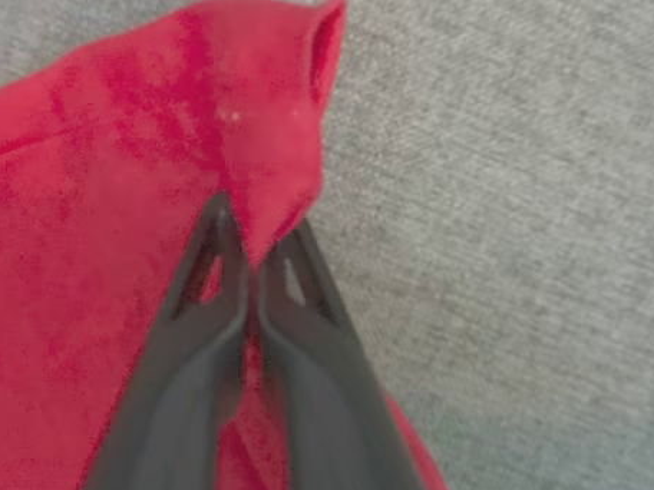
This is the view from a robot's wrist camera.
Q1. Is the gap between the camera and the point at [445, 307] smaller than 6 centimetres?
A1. nope

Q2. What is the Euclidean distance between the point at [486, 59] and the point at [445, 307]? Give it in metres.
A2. approx. 0.04 metres

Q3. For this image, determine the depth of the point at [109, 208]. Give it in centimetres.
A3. approx. 10 centimetres

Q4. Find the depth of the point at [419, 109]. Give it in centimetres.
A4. approx. 11 centimetres

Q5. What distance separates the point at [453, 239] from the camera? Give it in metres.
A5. approx. 0.12 metres

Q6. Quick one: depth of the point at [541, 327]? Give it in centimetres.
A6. approx. 12 centimetres

